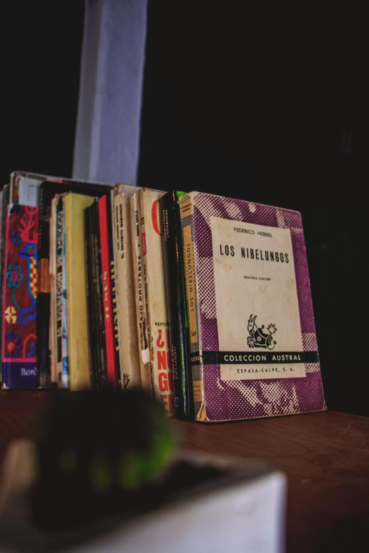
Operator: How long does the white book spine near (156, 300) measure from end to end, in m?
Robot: Looks like 0.185 m.
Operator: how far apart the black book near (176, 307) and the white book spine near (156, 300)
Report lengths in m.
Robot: Close to 0.019 m.
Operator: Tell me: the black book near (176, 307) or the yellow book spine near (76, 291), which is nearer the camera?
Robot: The black book is closer to the camera.
